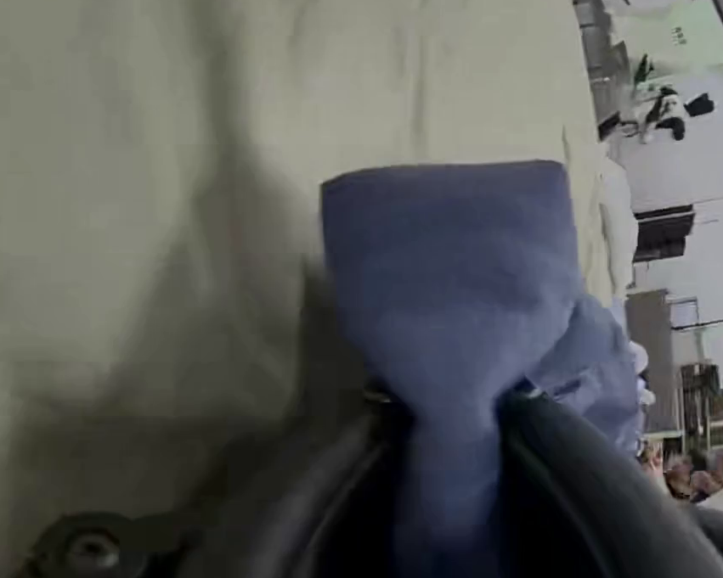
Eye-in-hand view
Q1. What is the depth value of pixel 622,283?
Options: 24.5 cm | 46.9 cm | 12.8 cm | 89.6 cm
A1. 89.6 cm

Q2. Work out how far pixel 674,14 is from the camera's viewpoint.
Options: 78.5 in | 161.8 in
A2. 161.8 in

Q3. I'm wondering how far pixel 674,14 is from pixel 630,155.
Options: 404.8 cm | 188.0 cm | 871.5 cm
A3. 188.0 cm

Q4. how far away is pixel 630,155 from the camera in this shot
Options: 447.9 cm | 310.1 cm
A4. 447.9 cm

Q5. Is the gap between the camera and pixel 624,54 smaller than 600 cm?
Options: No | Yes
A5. Yes

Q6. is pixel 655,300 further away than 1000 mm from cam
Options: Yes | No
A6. Yes

